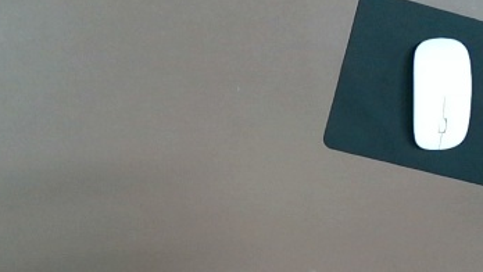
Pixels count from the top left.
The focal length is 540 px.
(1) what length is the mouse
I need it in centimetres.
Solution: 11.2
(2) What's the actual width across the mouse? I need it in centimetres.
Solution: 5.9
